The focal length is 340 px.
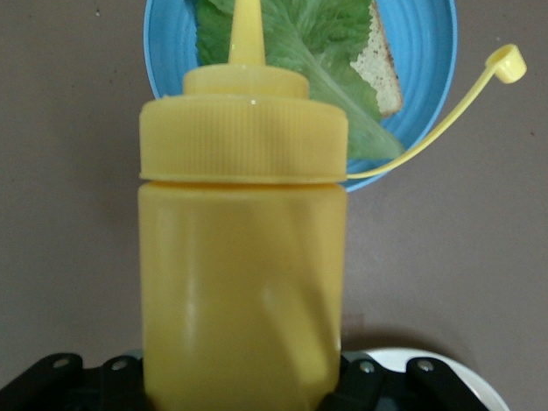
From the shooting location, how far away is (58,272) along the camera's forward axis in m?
0.250

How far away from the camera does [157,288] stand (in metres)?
0.088

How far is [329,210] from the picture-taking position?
89 mm

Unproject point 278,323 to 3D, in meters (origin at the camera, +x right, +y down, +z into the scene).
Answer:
(0.001, 0.030, 0.085)

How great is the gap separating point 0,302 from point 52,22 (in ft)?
0.675

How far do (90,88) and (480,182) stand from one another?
29.2 centimetres

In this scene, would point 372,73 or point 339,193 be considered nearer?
point 339,193

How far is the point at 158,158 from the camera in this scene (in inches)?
3.39

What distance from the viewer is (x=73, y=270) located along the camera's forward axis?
25.0 centimetres

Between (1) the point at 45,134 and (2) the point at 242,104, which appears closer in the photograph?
(2) the point at 242,104

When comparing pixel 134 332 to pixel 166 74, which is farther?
pixel 134 332

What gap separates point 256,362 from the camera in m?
0.085

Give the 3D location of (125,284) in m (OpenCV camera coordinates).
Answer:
(-0.111, 0.059, 0.252)

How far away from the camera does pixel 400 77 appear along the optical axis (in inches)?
9.23

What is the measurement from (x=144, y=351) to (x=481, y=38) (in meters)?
0.288

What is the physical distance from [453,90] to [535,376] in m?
0.235

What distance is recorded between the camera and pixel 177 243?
83mm

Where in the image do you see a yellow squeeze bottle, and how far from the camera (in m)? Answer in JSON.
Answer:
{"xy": [242, 250], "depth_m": 0.081}
